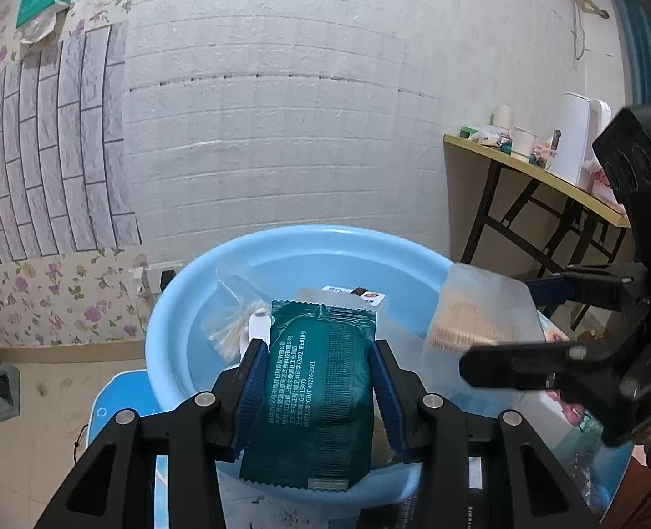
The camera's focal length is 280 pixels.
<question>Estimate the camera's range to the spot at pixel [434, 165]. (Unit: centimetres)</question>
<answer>80.4 cm</answer>
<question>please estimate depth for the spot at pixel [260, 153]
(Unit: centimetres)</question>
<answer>62.4 cm</answer>
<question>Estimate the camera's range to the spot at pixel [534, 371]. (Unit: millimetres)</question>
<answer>71 mm</answer>
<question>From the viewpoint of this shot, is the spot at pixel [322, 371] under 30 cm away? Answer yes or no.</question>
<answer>Yes</answer>
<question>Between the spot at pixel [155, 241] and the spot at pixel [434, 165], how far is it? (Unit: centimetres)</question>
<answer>84.9 cm</answer>
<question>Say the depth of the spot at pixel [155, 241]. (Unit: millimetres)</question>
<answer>638 mm</answer>
